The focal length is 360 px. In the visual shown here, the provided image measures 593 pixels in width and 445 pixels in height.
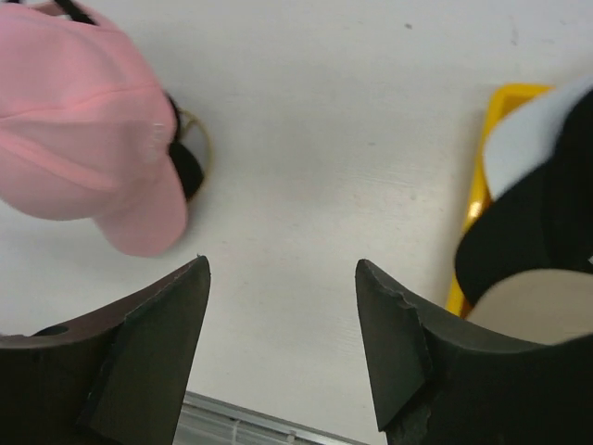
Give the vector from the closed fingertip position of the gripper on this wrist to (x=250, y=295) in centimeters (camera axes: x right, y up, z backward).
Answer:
(-5.1, -6.7, -30.5)

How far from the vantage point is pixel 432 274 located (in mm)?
400

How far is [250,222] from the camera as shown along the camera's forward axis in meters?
0.457

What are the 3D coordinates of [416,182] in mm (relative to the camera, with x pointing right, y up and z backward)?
(134, 51, -406)

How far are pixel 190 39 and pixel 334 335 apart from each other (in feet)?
1.405

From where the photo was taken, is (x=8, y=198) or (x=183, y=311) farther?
(x=8, y=198)

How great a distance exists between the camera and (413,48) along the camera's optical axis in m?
0.410

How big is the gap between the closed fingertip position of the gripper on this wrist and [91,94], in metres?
0.226

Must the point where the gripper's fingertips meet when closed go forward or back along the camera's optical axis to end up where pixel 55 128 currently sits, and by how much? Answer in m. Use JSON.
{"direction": "forward", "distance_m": 0.115}

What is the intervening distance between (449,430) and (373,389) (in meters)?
0.055

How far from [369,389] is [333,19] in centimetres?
44.0

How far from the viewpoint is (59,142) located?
0.271 metres

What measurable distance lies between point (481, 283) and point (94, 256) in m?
0.496

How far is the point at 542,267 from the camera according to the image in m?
0.303

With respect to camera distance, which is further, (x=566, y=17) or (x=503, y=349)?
(x=566, y=17)

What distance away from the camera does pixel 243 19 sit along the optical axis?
0.466m

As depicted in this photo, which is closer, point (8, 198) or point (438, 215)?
point (8, 198)

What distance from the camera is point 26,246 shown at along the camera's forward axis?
554 mm

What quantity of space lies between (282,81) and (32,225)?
1.440 ft

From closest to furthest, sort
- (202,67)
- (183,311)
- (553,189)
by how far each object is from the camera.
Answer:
(183,311) → (553,189) → (202,67)

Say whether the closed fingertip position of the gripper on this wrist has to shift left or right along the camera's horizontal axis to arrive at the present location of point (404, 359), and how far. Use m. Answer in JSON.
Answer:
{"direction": "right", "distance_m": 0.032}

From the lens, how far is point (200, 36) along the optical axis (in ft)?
1.581

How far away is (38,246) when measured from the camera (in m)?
0.547

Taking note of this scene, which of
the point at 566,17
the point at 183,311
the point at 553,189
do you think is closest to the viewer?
the point at 183,311

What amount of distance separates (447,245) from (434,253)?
1.6 centimetres

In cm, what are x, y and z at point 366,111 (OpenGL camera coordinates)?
(8.1, 13.6, -42.2)

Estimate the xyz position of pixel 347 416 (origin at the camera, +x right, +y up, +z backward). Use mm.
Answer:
(60, -219, -419)
